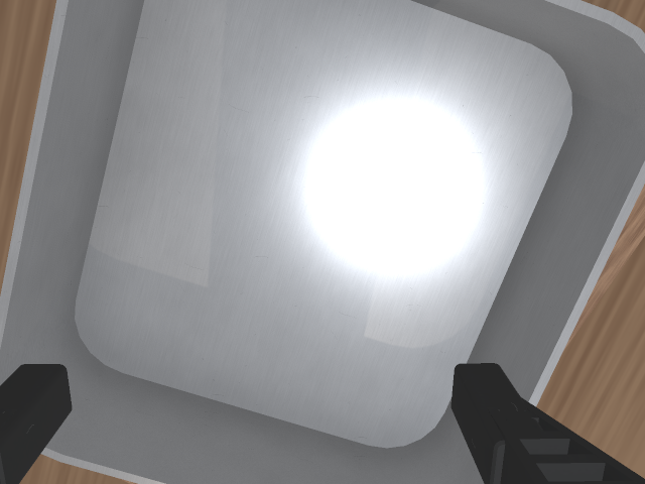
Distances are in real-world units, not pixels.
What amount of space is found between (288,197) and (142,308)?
113 millimetres

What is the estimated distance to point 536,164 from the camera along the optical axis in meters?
0.307

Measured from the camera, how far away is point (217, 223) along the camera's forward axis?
0.317 meters

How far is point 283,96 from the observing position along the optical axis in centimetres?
29.8

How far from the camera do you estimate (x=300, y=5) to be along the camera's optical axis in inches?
11.28

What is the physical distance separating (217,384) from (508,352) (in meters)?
0.178

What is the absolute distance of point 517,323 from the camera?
11.41 inches

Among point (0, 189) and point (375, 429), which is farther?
point (375, 429)

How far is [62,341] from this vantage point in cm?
31.6

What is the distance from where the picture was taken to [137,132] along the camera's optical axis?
304mm

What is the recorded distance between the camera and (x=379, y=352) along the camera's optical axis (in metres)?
0.337

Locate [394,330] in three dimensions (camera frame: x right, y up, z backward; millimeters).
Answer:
(44, -54, -333)

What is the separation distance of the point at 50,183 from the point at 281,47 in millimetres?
136

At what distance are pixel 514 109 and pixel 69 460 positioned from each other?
0.964ft

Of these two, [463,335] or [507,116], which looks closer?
[507,116]

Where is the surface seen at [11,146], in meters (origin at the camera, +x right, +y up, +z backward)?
(-0.178, 0.054, -0.309)

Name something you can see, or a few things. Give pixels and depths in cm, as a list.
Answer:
- bin (312, 225): 31.7 cm

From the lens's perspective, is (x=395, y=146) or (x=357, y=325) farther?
(x=357, y=325)
